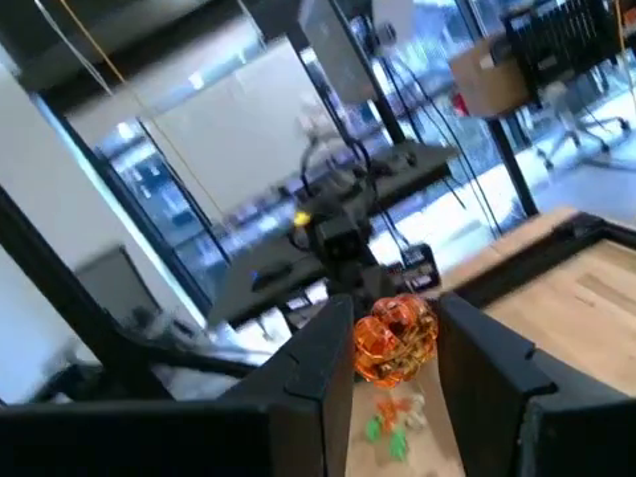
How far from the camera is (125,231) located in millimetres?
3291

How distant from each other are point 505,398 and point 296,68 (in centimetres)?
325.2

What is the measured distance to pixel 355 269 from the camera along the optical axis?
49.3cm

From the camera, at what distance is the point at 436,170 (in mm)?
1031

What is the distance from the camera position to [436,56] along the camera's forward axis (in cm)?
328.7

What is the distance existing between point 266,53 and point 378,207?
7.804 feet

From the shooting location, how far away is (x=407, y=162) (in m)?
1.111

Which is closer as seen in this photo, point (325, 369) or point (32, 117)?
point (325, 369)

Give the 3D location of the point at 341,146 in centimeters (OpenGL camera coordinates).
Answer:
(18.0, 68.8, -320.6)

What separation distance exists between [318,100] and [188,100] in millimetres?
891

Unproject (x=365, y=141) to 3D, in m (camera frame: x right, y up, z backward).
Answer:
(0.363, 0.741, -3.248)

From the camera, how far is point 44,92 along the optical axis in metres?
3.150

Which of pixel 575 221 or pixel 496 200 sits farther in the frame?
pixel 496 200

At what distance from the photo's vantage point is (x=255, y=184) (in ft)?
10.411

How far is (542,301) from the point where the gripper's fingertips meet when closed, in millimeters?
575

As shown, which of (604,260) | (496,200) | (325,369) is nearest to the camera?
(325,369)

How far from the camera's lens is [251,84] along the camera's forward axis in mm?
3051

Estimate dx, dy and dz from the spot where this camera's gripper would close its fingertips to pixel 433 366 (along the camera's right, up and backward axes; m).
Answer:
(0.144, -0.164, -0.491)

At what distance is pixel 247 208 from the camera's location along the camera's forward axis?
125.98 inches

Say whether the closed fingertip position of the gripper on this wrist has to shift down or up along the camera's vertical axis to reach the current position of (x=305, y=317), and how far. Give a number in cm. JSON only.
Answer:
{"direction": "down", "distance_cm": 7.0}

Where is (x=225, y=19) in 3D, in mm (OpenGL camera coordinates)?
(-653, 1571, -3135)

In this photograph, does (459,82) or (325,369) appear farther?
(459,82)

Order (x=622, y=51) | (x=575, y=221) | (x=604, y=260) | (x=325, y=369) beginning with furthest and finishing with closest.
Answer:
(x=622, y=51) > (x=575, y=221) > (x=604, y=260) > (x=325, y=369)

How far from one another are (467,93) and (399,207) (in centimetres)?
163.8

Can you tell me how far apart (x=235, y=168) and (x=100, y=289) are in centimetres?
120.6

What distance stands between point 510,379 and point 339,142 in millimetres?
3224

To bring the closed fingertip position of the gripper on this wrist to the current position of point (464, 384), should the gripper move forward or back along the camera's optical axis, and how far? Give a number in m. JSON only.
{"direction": "back", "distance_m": 0.028}
